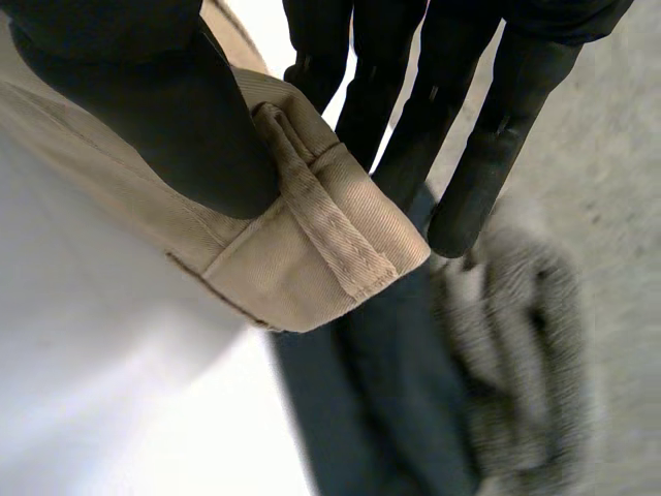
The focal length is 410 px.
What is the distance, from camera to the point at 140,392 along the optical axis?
0.183 metres

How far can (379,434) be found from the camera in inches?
9.49

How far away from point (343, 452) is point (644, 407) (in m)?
0.671

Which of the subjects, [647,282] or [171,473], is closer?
[171,473]

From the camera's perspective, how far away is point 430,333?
22.2 centimetres

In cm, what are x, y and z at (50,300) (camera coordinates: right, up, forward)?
(-11.4, -2.3, 16.6)

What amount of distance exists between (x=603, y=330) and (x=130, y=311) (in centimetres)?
69.8

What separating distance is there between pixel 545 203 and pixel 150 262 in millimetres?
575

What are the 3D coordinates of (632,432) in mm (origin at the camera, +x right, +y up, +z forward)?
(516, -317, 680)

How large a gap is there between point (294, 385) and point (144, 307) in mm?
103

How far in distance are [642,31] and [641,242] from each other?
275 millimetres

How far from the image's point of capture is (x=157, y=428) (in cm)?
18.4

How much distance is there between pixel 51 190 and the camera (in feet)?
0.594

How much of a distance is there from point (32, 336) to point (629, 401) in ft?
2.706

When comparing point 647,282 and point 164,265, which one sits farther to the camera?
point 647,282

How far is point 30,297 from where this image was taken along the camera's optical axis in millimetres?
161

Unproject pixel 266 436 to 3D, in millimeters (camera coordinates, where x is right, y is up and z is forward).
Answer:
(-34, -109, 231)

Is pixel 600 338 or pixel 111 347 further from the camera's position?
pixel 600 338

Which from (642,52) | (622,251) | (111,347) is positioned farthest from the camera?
(622,251)

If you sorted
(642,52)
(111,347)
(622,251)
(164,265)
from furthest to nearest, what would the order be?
(622,251)
(642,52)
(164,265)
(111,347)

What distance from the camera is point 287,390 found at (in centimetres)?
25.2

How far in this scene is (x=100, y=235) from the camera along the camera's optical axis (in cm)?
19.3

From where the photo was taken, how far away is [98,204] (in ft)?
0.647
